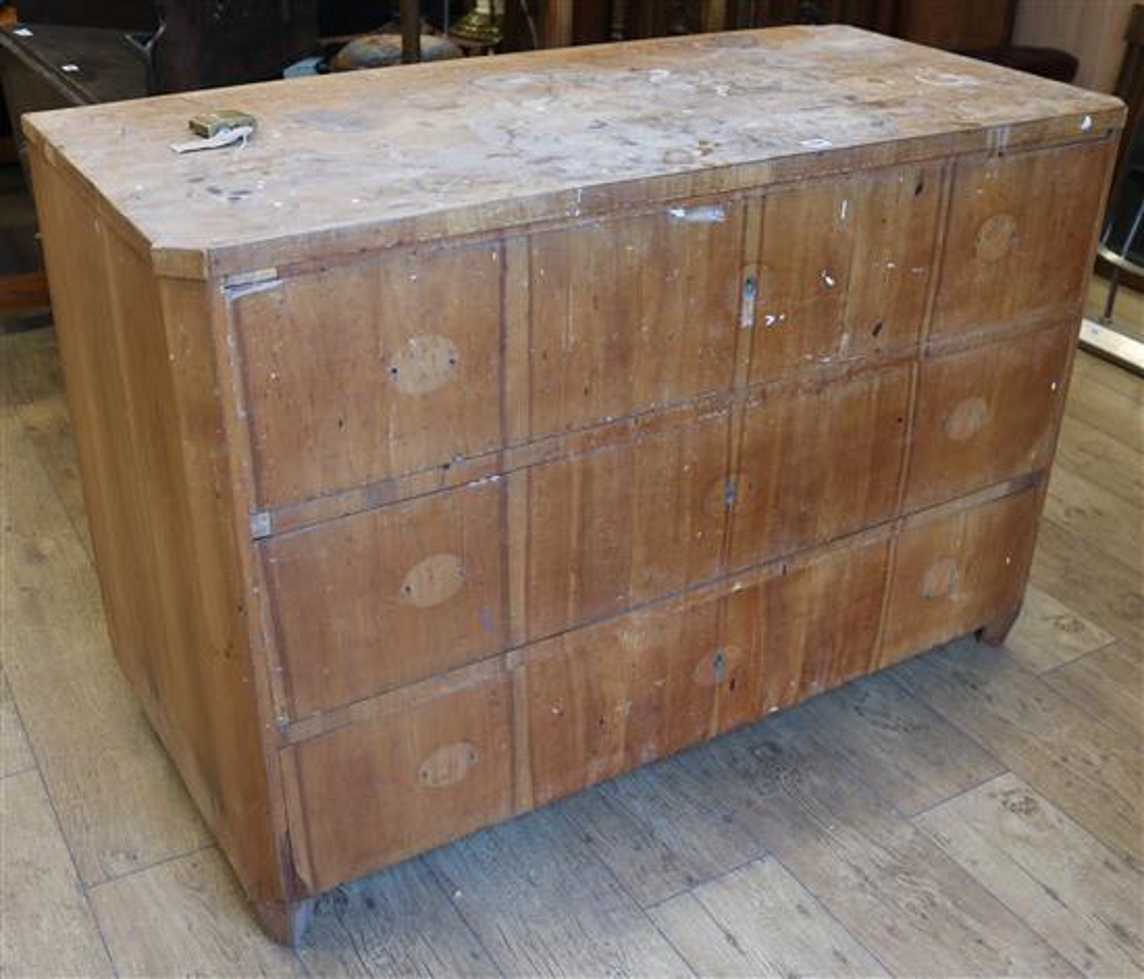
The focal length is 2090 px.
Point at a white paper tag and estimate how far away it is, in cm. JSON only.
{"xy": [215, 140], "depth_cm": 223.4}
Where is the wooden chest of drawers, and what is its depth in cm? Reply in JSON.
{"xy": [552, 410], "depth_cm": 223.0}
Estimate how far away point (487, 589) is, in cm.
229.5
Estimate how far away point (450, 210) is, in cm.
206.3
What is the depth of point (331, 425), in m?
2.097
